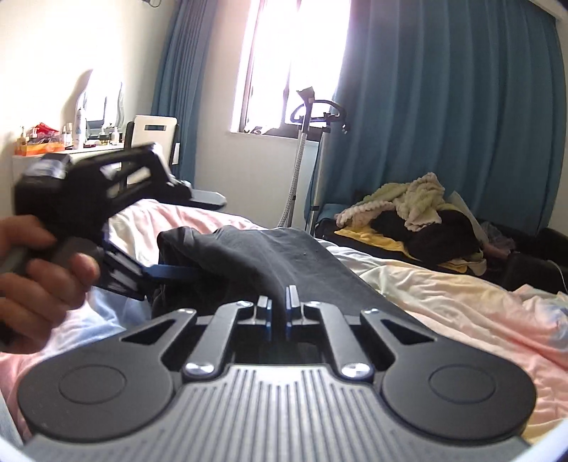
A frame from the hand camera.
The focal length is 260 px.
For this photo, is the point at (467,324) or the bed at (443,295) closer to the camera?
point at (467,324)

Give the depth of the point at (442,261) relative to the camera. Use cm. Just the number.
96

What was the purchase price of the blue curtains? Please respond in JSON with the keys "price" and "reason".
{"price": null, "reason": "The purchase price of the curtains cannot be determined from the photo."}

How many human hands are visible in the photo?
One human hand is visible, at the left side of the photo.

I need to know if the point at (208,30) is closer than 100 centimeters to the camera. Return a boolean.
false

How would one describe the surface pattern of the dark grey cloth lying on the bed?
Plain, with folds and creases

